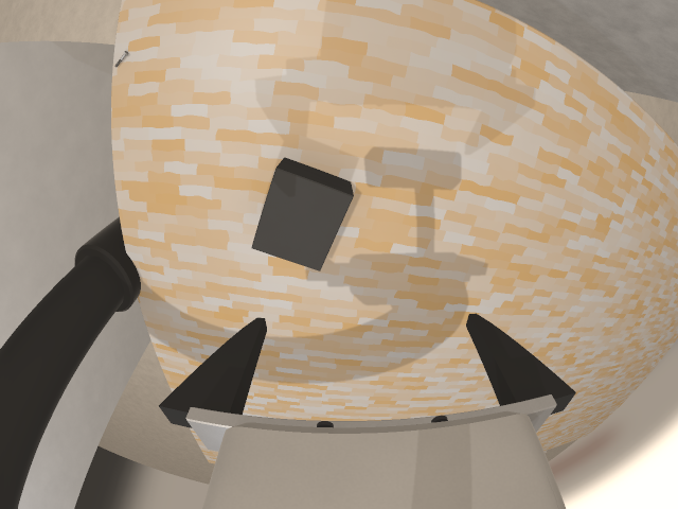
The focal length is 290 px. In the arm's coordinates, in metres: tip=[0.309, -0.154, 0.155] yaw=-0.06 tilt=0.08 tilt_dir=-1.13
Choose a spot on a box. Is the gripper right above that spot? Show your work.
Box: pixel (302, 213)
Where the gripper would land: (354, 224)
Gap right in the image ≈ -0.039 m
Gap up in the image ≈ 0.026 m
Image right, in the arm's axes = (cos(yaw), sin(yaw)) = (cos(-0.06), sin(-0.06)) = (0.998, -0.060)
Image up, in the arm's axes = (-sin(yaw), cos(yaw)) = (0.060, 0.998)
Move = gap right * image right + gap up * image up = -0.039 * (0.998, -0.060) + 0.026 * (0.060, 0.998) = (-0.037, 0.028) m
New position = tip + move = (0.309, -0.154) + (-0.037, 0.028) = (0.272, -0.126) m
Length of the move = sqrt((-0.037)^2 + 0.028^2) = 0.046 m
Lined up (within 0.02 m)? 0.046 >= 0.02, so no
